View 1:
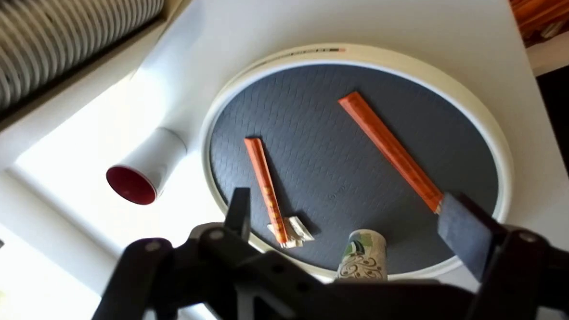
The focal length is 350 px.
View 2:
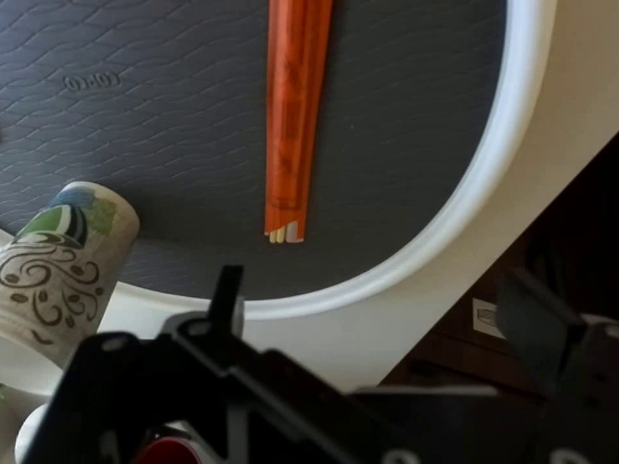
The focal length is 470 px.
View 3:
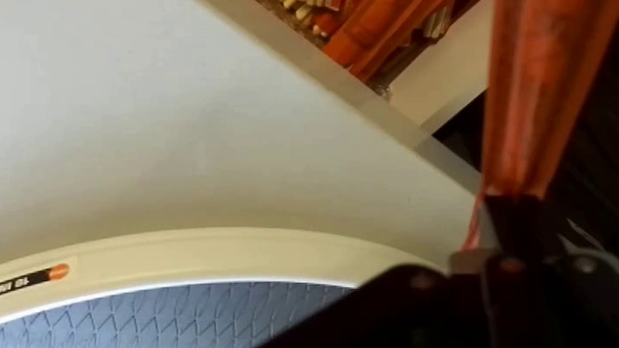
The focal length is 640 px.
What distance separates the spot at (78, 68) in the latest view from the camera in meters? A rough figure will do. 0.26 m
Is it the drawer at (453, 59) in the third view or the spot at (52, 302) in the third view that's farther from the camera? The drawer at (453, 59) in the third view
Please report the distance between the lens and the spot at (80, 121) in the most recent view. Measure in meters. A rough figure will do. 0.28 m
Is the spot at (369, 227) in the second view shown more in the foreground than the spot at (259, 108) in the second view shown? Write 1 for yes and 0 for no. 0
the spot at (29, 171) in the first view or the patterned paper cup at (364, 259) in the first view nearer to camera The patterned paper cup at (364, 259) in the first view
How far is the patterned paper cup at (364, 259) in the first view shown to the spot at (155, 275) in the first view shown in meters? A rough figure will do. 0.47 m
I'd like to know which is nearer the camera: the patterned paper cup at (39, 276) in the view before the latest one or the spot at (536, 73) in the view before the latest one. The spot at (536, 73) in the view before the latest one
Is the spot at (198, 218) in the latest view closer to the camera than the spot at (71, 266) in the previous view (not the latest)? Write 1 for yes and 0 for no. 0
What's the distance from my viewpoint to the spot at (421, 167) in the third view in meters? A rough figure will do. 0.33 m
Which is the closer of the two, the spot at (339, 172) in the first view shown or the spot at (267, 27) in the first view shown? The spot at (267, 27) in the first view shown
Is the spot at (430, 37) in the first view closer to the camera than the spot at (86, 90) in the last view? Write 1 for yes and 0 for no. 0
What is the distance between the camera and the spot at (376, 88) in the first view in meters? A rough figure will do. 0.42 m
